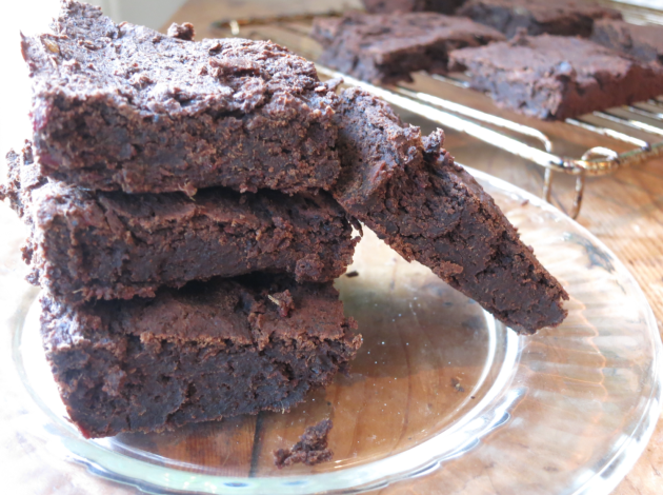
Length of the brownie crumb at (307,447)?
0.013 m

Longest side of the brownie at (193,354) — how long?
0.059 m

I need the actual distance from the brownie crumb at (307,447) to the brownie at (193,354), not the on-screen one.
0.028 m

